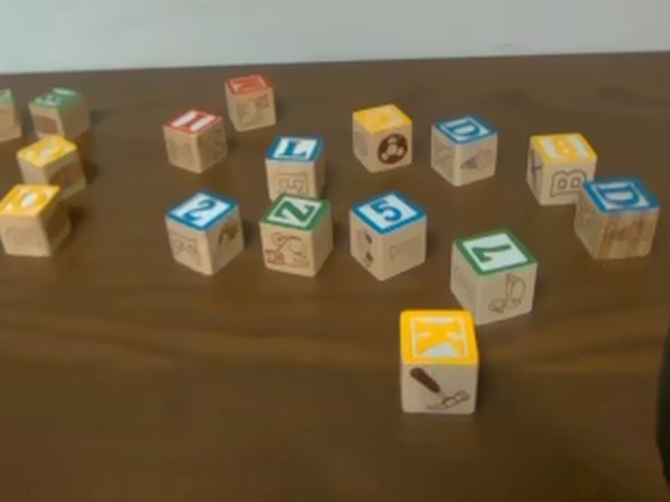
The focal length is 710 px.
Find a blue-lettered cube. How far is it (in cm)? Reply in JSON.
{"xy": [618, 209], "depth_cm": 35.8}
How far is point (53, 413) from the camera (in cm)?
31.2
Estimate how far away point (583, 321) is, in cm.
33.4
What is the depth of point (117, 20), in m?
0.622
